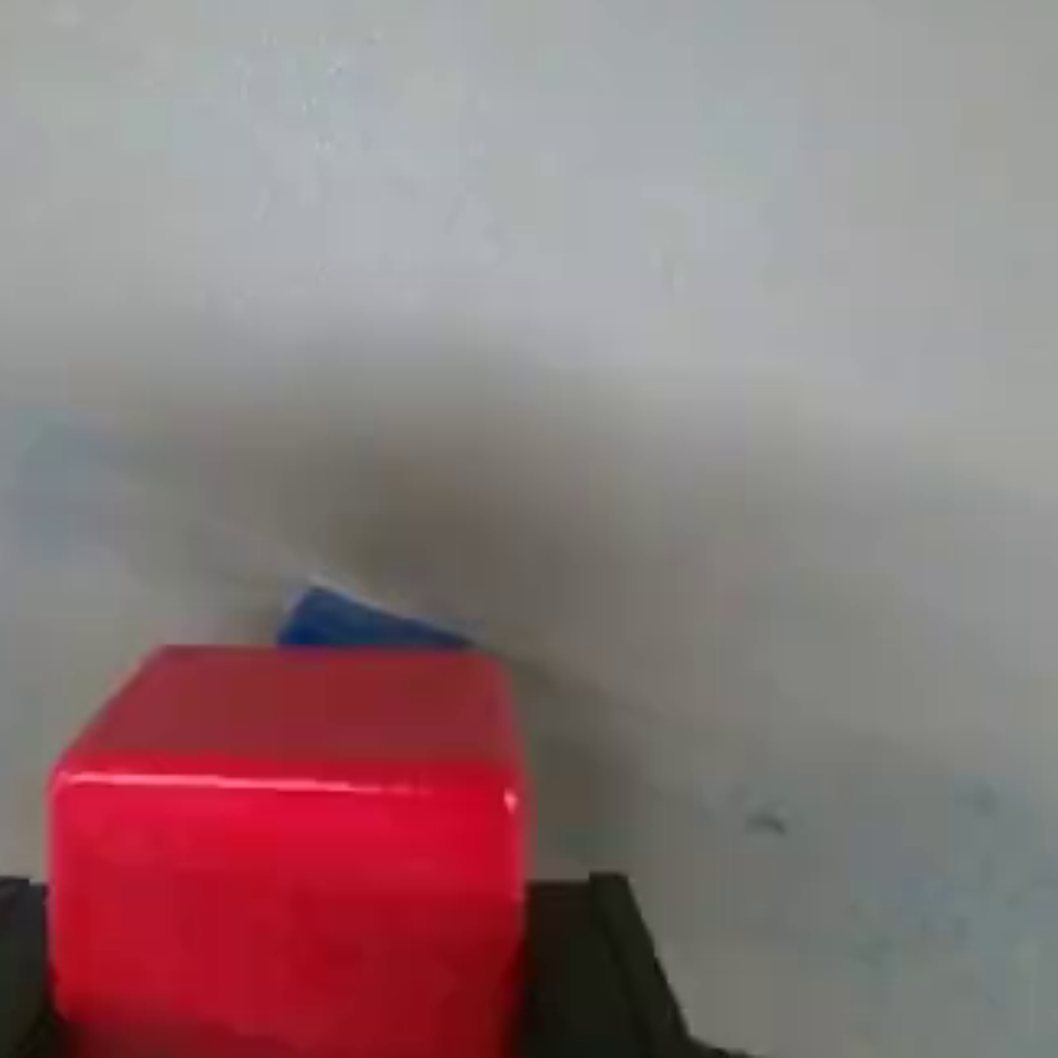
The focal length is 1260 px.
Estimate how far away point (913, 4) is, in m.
0.209
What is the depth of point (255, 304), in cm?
22.2
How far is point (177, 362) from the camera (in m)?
0.224
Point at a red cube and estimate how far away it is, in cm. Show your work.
Position in the image: (284, 926)
Edge pixels: (47, 886), (525, 903)
Size in pixels = √((525 − 47)² + (903 − 886)²) = 478 px
Physical size ≈ 4.4 cm
Depth = focal length × physical size ÷ size in pixels = 1260 × 4.4 ÷ 478 = 11.6 cm
